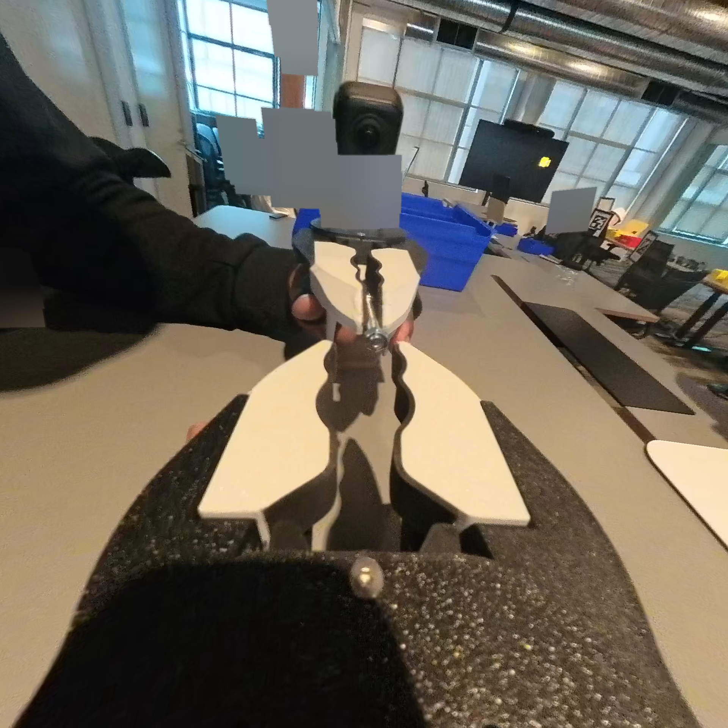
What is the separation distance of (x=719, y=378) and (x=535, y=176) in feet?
12.231

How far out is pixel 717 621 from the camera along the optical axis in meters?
0.172

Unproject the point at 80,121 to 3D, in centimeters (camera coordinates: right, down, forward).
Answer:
(-188.1, -160.7, 202.4)

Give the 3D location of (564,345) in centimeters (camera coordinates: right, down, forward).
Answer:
(27.9, -2.6, 42.5)

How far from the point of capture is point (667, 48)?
3.861m

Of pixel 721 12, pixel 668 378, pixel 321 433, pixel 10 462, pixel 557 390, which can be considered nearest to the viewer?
pixel 321 433

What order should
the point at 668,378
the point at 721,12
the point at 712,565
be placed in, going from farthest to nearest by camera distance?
the point at 721,12 > the point at 668,378 > the point at 712,565

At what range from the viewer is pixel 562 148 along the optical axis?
4738 millimetres

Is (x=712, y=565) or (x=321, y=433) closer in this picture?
(x=321, y=433)

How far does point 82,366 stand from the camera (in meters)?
0.236

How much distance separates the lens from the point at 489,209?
138.05 inches

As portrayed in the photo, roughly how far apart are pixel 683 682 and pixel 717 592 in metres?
0.072

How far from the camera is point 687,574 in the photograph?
191 mm

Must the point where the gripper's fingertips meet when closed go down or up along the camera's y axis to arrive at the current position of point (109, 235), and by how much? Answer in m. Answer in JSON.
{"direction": "up", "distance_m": 0.103}

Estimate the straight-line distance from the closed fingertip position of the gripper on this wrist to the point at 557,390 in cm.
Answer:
28.3

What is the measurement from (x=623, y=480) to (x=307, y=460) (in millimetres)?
288

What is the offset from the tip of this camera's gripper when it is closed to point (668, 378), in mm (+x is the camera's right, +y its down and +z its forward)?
(399, 30, 257)

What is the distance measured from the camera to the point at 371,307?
0.151 m

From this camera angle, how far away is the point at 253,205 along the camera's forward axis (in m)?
1.099

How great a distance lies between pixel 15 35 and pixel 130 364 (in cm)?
273.0

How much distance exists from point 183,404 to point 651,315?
9.717 ft

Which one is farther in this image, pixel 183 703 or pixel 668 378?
pixel 668 378

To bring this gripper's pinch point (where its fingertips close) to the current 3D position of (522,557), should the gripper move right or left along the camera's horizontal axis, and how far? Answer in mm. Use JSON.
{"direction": "right", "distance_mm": 29}

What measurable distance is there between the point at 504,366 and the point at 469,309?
144 mm

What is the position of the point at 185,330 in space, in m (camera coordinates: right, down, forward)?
(-0.172, -0.032, 0.295)

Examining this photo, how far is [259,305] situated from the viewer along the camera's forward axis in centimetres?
29.3
